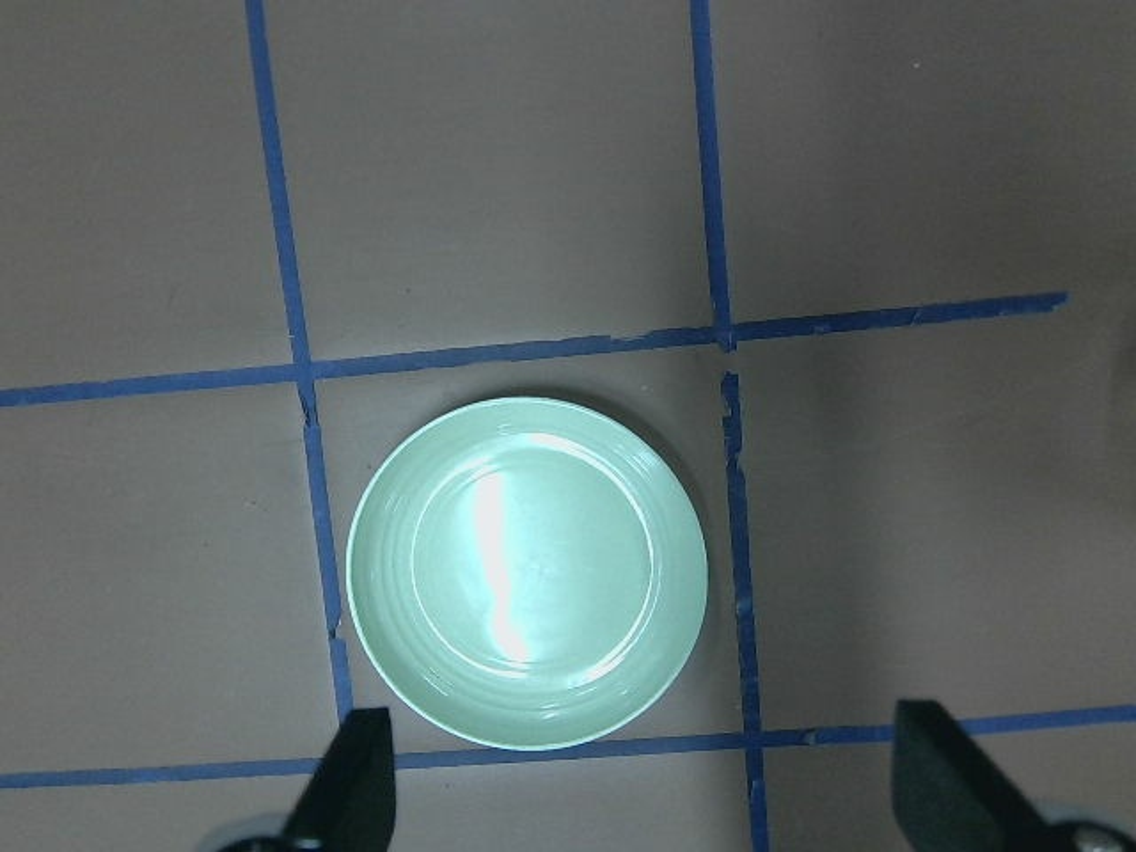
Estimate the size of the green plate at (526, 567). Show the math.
Physical size ≈ 20.7 cm
Opposite edges: (345, 575), (707, 575)
Apparent size = 707 − 345 = 362 px
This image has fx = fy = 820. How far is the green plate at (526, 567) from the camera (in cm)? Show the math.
Distance = focal length × physical size / apparent size = 820 × 20.7 / 362 = 46.9 cm
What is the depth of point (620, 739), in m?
0.49
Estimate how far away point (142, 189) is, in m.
0.47
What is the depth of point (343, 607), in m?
0.49
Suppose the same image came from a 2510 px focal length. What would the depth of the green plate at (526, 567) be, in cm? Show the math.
Distance = focal length × physical size / apparent size = 2510 × 20.7 / 362 = 143.5 cm
